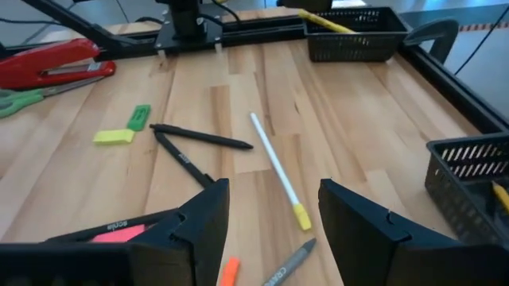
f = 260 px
**Question:** A vertical line starts at the photo's centre and slides sideways. To reach a side edge without ever crossing the yellow-green eraser at column 108, row 137, which way should it slide, right or left?
**Answer:** right

**Question:** Would turning the camera to the right make the pink eraser at column 121, row 235 drift toward the edge of the frame?
**Answer:** yes

